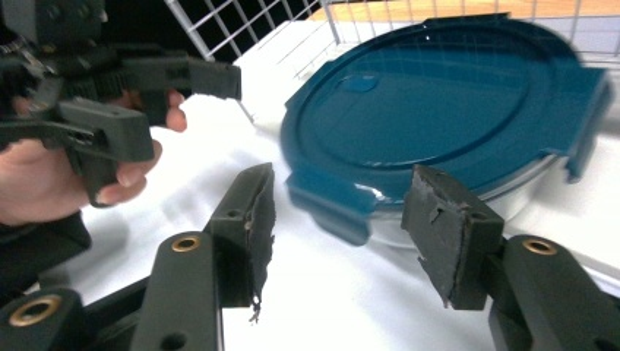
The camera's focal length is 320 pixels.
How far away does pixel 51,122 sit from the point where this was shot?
Approximately 14.6 centimeters.
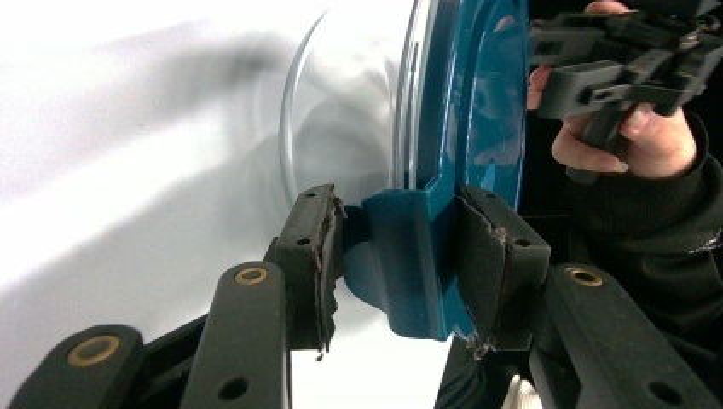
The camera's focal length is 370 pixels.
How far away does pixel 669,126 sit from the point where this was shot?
Approximately 25.0 centimeters.
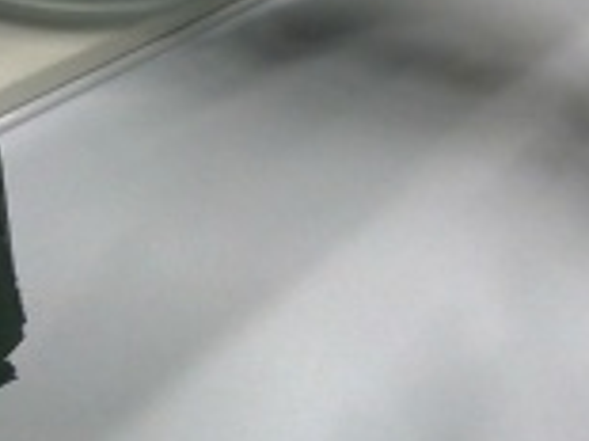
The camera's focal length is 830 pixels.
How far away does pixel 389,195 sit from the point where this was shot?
Approximately 23.5 centimeters.
